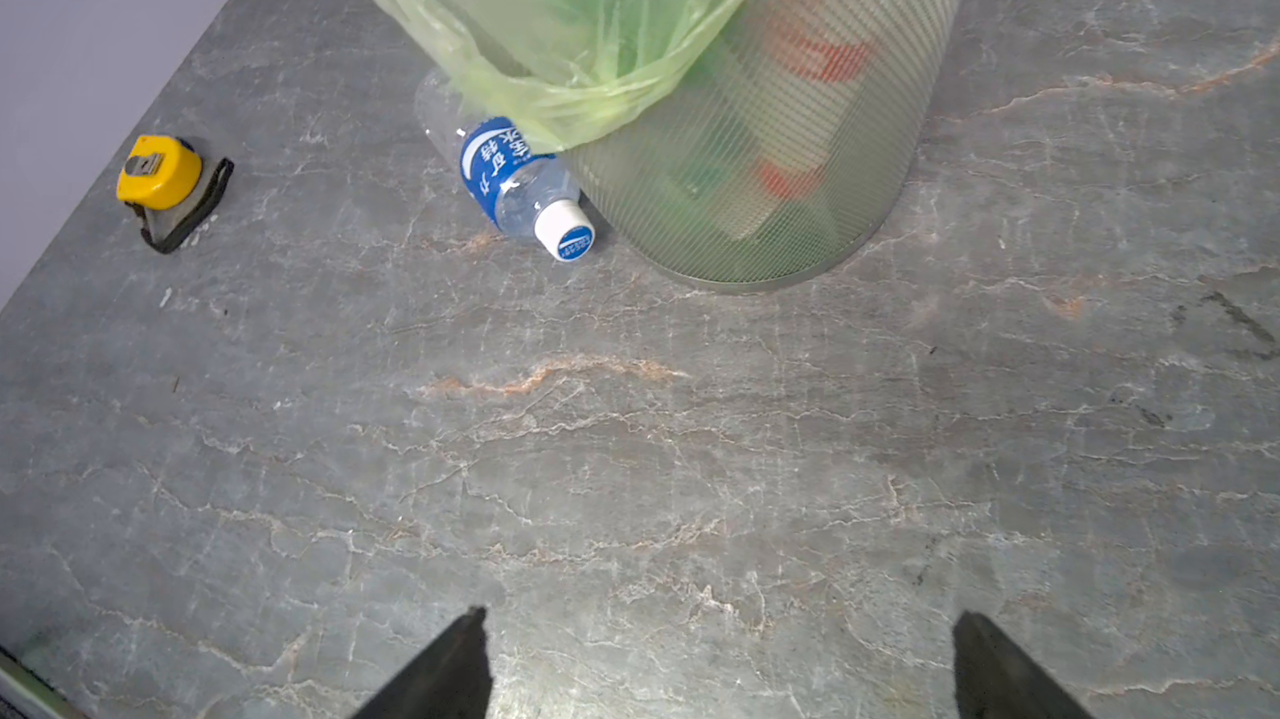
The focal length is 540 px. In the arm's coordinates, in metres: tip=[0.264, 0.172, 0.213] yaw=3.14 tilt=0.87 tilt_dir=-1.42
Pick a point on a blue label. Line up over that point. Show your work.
Blue label: at (494, 156)
Going straight down, the gripper lands at: (795, 605)
Offset right in the image: about -0.166 m
Offset up in the image: about 0.233 m
Image right, in the arm's axes = (cos(yaw), sin(yaw)) = (cos(3.14), sin(3.14)) = (-1.000, 0.002)
Image up, in the arm's axes = (-sin(yaw), cos(yaw)) = (-0.002, -1.000)
Move = offset right * image right + offset up * image up = -0.166 * (-1.000, 0.002) + 0.233 * (-0.002, -1.000) = (0.166, -0.233) m
Goal = tip + move = (0.264, 0.172) + (0.166, -0.233) = (0.430, -0.061) m
Distance to move = sqrt(0.166^2 + (-0.233)^2) = 0.286 m
Lined up before moving (within 0.02 m)? 0.286 >= 0.02, so no
